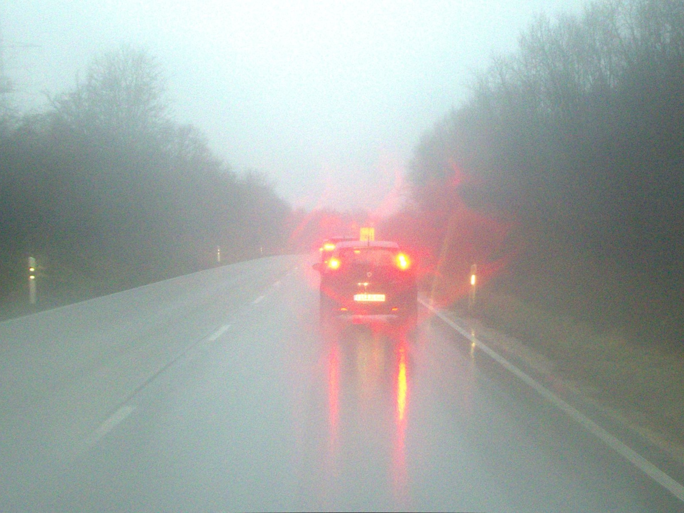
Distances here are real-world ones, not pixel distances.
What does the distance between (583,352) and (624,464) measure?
28.0 feet

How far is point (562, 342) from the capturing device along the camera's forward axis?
2090 cm

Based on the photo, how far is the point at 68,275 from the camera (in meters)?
30.8

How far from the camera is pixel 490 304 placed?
30.9 m

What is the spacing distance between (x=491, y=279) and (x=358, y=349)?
7.74 meters

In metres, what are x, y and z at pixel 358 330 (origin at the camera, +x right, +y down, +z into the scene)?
(0.28, 1.19, 23.86)

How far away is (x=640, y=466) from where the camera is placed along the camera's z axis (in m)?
10.2

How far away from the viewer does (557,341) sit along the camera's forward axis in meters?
21.3

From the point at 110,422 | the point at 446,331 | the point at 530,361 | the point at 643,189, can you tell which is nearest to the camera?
the point at 110,422

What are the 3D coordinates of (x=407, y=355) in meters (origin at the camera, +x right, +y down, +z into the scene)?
(1.07, 1.60, 23.87)

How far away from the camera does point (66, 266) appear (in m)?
31.1

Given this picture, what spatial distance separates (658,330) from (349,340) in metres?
12.1

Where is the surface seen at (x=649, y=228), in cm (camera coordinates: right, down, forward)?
(712, -64, 3392)

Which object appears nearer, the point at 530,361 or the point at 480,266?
the point at 530,361

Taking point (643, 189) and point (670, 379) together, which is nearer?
point (670, 379)

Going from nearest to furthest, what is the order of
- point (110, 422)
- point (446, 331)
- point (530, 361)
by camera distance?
point (110, 422)
point (530, 361)
point (446, 331)

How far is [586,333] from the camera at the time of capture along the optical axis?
22.3 metres

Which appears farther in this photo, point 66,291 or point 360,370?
point 66,291

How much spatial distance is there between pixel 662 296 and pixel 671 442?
75.5ft

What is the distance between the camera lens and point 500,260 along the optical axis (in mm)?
30941

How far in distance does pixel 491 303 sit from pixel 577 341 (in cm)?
971

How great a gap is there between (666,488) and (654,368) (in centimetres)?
912

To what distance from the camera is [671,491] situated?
29.7 ft
